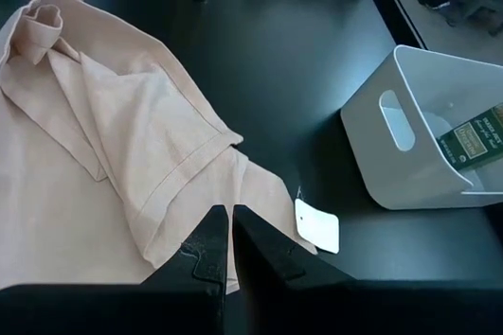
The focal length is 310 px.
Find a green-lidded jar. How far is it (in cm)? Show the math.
Position in the image: (476, 143)
Opposite edges: (472, 118), (493, 161)
Apparent size = √((493 − 472)² + (161 − 118)²) = 48 px
Actual size ≈ 4.6 cm
Depth = focal length × actual size ÷ apparent size = 310 × 4.6 ÷ 48 = 29.7 cm
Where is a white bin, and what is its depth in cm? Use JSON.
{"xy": [429, 89], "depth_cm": 34.2}
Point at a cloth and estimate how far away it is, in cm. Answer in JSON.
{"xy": [107, 162], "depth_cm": 20.7}
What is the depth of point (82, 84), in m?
0.217
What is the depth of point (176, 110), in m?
0.252
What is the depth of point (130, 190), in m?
0.185
